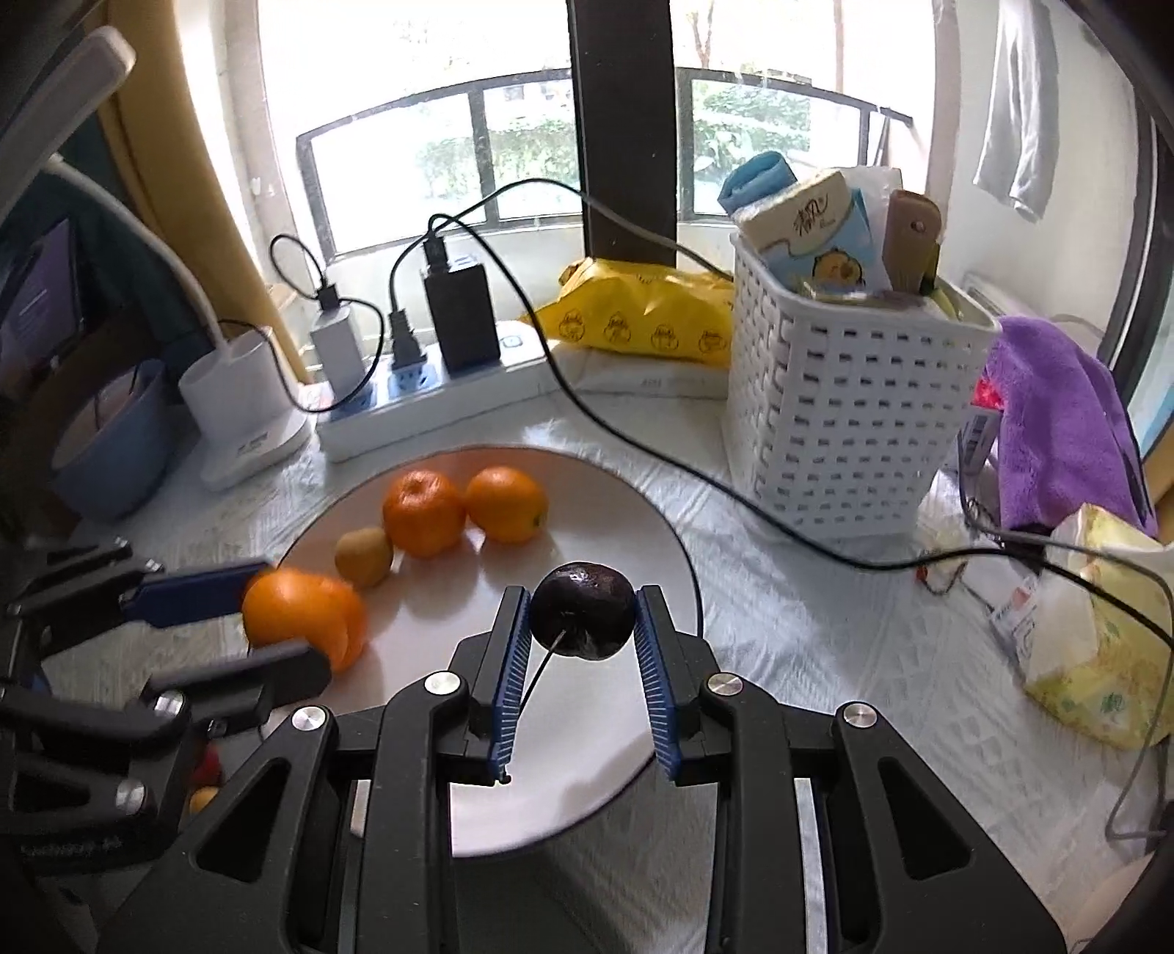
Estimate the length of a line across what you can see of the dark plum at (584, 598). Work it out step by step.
Actual size ≈ 2.5 cm
Edge pixels: (574, 658), (591, 563)
Size in the image = √((591 - 574)² + (658 - 563)²) = 97 px
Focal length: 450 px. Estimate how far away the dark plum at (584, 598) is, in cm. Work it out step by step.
Depth = focal length · actual size / size in the image = 450 · 2.5 / 97 = 11.6 cm
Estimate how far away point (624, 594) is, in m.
0.112
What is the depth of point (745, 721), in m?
0.067
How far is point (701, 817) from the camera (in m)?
0.116
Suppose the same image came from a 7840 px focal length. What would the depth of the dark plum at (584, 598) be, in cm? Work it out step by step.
Depth = focal length · actual size / size in the image = 7840 · 2.5 / 97 = 202.1 cm
